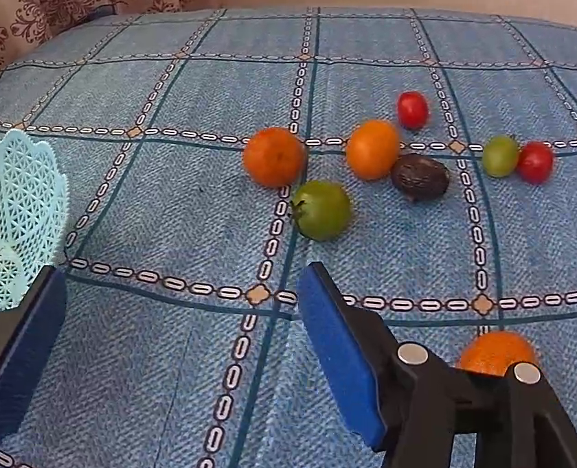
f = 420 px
Given the point at (228,15) and the half-hidden orange seen at (494,353), return the one farther from the camera.
Between the point at (228,15) and the half-hidden orange seen at (494,353), the more distant from the lens is the point at (228,15).
Now determine: the blue checked cloth seen at (186,429) or the dark wrinkled fruit seen at (419,176), which is farther from the camera?
From the camera's viewpoint, the farther of the blue checked cloth seen at (186,429) and the dark wrinkled fruit seen at (419,176) is the dark wrinkled fruit.
Guess how far the point at (93,29) is from the lens.
The point at (93,29) has a depth from the camera of 47.7 cm.
What distance separates the small green fruit seen at (501,155) from the camera?
From the lens, the small green fruit seen at (501,155) is about 25.9 cm away.
What's the z-distance of the larger green tomato seen at (322,208) from the camera?
In camera coordinates, the larger green tomato seen at (322,208) has a depth of 23.1 cm.
Please tell me the depth of the point at (203,302) as seen from the camera.
The photo places the point at (203,302) at a depth of 22.3 cm.
What's the straight distance from the point at (228,15) over to the half-hidden orange seen at (494,353)?
The distance from the point at (228,15) to the half-hidden orange seen at (494,353) is 48.4 cm.
